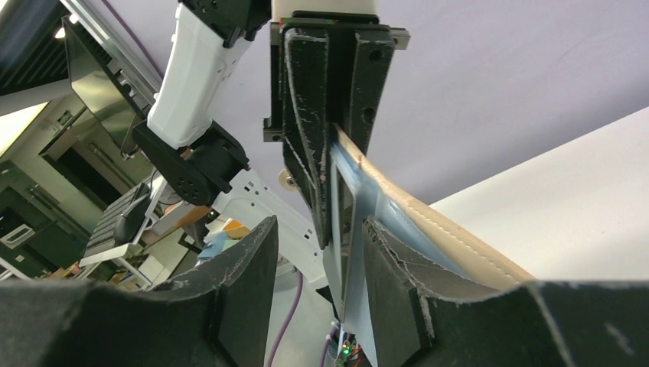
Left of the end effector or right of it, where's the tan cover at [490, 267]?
right
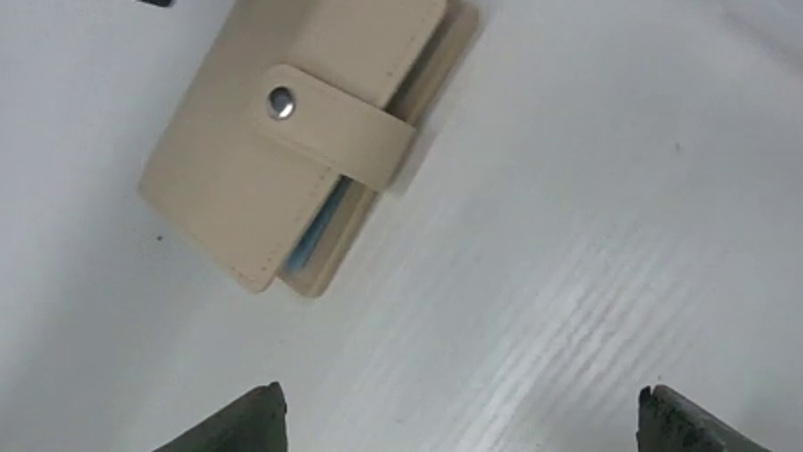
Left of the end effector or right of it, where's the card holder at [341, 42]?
left
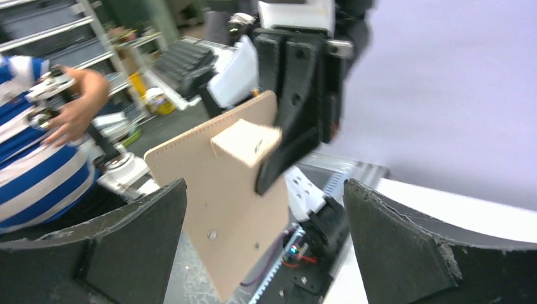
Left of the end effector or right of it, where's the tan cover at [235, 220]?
left
